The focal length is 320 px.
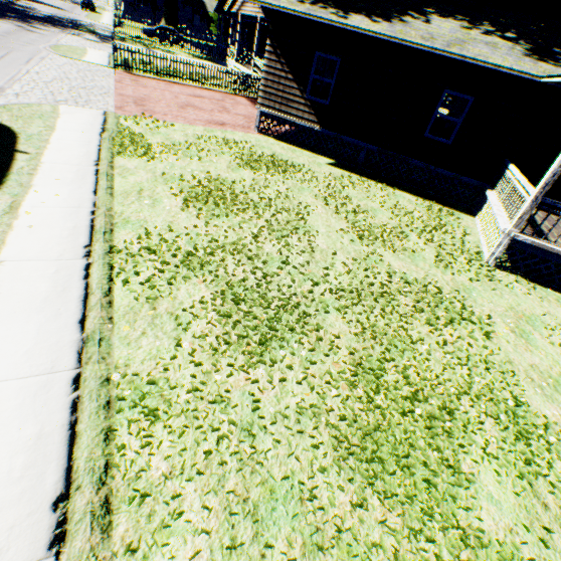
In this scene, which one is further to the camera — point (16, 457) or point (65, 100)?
point (65, 100)

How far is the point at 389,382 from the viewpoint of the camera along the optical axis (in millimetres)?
4671

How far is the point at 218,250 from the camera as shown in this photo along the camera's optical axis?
654 cm

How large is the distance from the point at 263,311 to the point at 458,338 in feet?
12.2

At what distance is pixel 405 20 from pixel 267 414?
542 inches

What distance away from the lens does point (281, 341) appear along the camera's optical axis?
4.90 meters

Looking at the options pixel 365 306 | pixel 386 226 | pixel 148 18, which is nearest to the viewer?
pixel 365 306

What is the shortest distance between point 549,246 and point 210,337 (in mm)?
8637

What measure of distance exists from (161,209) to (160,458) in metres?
5.51

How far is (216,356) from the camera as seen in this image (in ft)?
14.6

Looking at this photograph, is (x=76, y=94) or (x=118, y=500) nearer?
(x=118, y=500)

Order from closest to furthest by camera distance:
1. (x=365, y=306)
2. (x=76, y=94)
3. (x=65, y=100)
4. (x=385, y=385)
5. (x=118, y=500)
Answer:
1. (x=118, y=500)
2. (x=385, y=385)
3. (x=365, y=306)
4. (x=65, y=100)
5. (x=76, y=94)

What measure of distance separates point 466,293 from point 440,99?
26.6 feet

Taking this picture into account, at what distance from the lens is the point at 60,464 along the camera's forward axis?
3.00 metres

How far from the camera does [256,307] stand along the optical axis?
5.44 meters

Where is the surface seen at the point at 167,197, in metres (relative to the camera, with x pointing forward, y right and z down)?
(7.89, -2.73, -2.00)

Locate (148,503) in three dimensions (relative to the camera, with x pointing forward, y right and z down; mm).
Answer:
(2980, -1217, 2061)

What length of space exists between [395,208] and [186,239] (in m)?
7.44

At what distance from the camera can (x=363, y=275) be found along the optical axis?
7.01 m

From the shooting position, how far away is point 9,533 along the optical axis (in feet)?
8.42

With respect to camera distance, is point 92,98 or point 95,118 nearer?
point 95,118

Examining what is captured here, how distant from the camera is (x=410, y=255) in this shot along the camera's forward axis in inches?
327

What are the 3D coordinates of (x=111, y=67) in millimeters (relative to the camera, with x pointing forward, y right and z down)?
(19146, -9859, -12392)
